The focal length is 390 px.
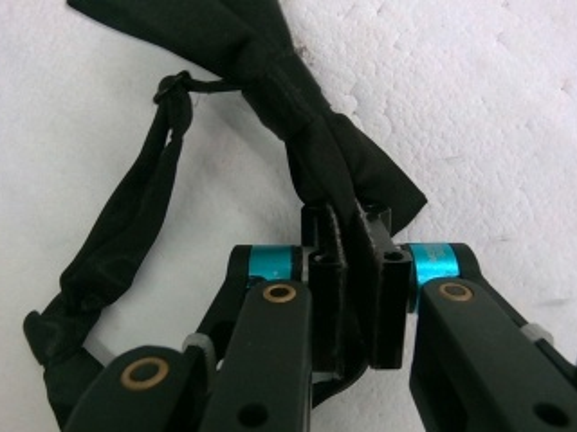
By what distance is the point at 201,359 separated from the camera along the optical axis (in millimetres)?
62

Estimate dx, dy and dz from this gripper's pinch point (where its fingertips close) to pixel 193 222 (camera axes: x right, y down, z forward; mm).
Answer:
(-41, -4, 5)

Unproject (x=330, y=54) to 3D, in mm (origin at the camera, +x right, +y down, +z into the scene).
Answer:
(13, -51, 122)

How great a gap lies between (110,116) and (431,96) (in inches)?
3.92

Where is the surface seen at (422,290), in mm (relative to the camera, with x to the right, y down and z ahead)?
(25, 14, 71)

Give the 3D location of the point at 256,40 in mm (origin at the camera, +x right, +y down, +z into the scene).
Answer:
(-7, -42, 93)

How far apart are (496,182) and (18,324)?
14.7cm

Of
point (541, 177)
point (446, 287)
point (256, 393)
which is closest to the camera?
point (256, 393)

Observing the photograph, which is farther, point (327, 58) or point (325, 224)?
point (327, 58)

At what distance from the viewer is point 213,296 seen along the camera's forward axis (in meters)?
0.115

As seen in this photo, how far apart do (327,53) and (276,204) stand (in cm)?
5.1

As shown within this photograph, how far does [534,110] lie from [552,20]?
0.102 ft

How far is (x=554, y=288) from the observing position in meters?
0.110

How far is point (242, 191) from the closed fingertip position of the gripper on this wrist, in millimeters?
30

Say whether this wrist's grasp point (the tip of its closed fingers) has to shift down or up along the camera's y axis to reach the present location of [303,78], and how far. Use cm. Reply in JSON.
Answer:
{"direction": "up", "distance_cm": 3.9}

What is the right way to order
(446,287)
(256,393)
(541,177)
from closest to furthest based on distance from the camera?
(256,393) < (446,287) < (541,177)

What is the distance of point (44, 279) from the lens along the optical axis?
117mm

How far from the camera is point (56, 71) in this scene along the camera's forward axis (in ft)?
0.412

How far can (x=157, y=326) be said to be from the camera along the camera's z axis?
0.114 metres

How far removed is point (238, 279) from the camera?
0.274 feet

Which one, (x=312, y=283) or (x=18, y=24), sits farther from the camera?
(x=18, y=24)

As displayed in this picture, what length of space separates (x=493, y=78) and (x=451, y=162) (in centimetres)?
3.1

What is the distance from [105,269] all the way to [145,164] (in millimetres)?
34

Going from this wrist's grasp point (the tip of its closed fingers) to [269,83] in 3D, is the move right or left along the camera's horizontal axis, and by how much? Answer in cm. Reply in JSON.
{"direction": "left", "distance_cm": 1.7}

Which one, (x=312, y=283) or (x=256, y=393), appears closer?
(x=256, y=393)

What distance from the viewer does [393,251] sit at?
0.079m

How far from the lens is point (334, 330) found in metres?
0.078
